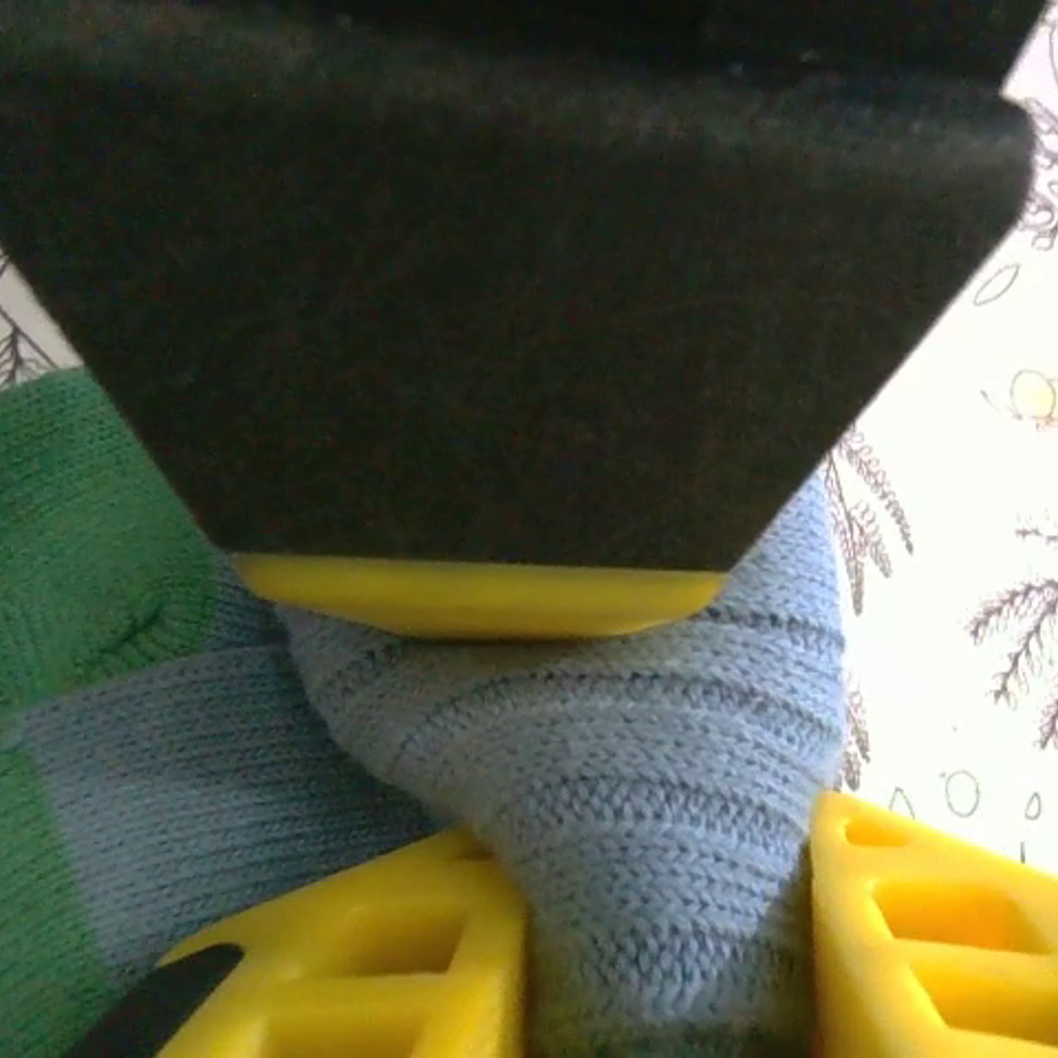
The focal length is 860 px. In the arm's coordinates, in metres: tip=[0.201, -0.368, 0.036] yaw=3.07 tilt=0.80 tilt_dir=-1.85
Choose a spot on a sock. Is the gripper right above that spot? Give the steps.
Sock: pixel (640, 776)
Going straight down, the gripper lands at: (671, 844)
Gap right in the image ≈ -0.008 m
Gap up in the image ≈ 0.006 m
Image right, in the arm's axes = (cos(yaw), sin(yaw)) = (cos(3.07), sin(3.07)) = (-0.997, 0.072)
Image up, in the arm's axes = (-sin(yaw), cos(yaw)) = (-0.072, -0.997)
Move = gap right × image right + gap up × image up = -0.008 × (-0.997, 0.072) + 0.006 × (-0.072, -0.997) = (0.008, -0.007) m
Goal = tip + move = (0.201, -0.368) + (0.008, -0.007) = (0.209, -0.375) m
Length of the move = √(0.008² + (-0.007)²) = 0.011 m
Lined up (within 0.02 m)? 0.011 < 0.02, so yes
